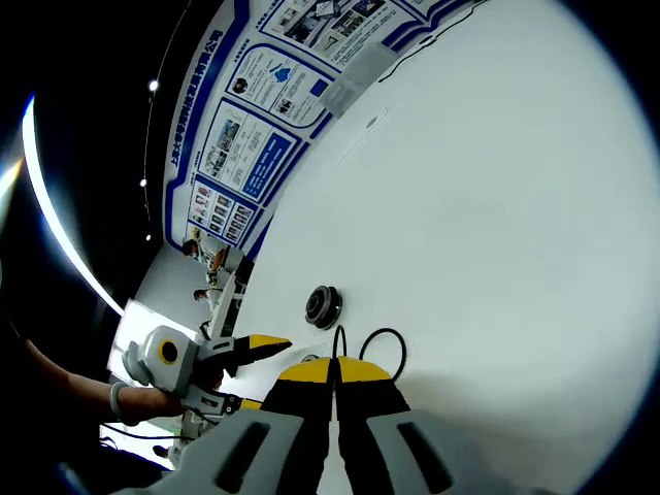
Between the surface at x=502, y=342 and the surface at x=274, y=79, the nearer to the camera turns out to be the surface at x=502, y=342.
From where the picture was taken, the surface at x=239, y=248 is about 366 cm away.
The image puts the surface at x=254, y=218 at a depth of 308 cm.
